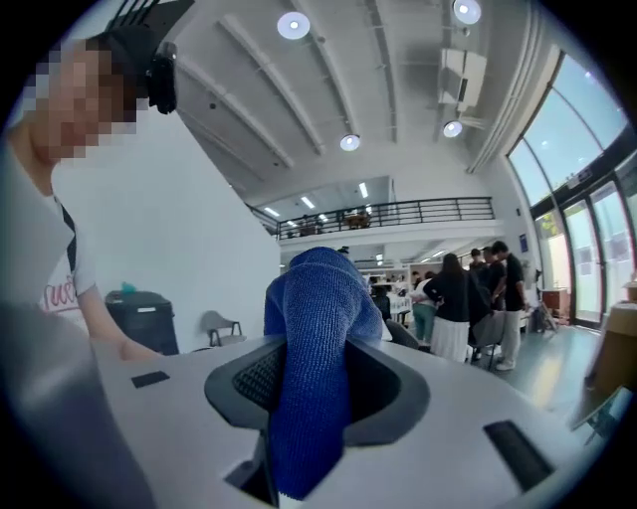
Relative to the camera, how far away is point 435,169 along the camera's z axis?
3.90m

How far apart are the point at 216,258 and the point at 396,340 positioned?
8.067ft

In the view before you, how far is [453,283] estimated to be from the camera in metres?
1.29

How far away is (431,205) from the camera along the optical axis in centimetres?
389.5

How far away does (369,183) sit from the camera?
5701 millimetres

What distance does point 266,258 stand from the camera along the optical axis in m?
3.00

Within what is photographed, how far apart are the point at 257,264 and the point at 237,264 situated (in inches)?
18.42

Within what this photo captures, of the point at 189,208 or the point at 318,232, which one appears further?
the point at 318,232

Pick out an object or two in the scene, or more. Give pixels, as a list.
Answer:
- cloth (313,378)

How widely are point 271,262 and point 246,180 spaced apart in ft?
18.68

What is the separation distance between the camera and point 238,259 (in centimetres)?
232.0

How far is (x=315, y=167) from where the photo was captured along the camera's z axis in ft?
18.30

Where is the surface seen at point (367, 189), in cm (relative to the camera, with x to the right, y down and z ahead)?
(213.9, -314.7, 613.0)

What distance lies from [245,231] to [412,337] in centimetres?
282.2

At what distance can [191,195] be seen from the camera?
5.083ft

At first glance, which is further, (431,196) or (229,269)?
(431,196)

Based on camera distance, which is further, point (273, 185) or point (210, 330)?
point (273, 185)

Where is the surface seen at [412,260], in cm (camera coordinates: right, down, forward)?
(472.1, 2.9, 692.9)
